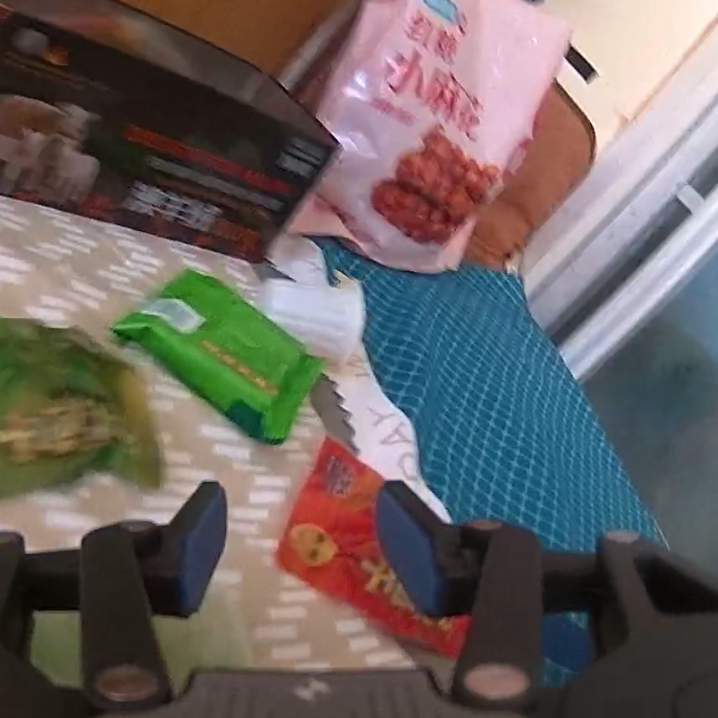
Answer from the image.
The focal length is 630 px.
Q1. A snug case is made for the pink bag at pixel (442,75) and another for the snack packet at pixel (200,329). Which case should the gripper reach for to store the pink bag at pixel (442,75), the smaller box or the bigger box?
A1. The bigger box.

Q2. If this photo were printed on thin paper and viewed from the back against a light, which side would the patterned cloth at pixel (511,438) be on, left or right?
A2. Left.

Q3. Someone directly in front of the camera, looking back at it, wants to face the patterned cloth at pixel (511,438). Should they turn right or left?
A3. Left.

Q4. If a camera held a short fixed distance away must tile images to capture a whole object, which of the dark box at pixel (88,105) or the snack packet at pixel (200,329) would need fewer tiles?
A4. The snack packet.

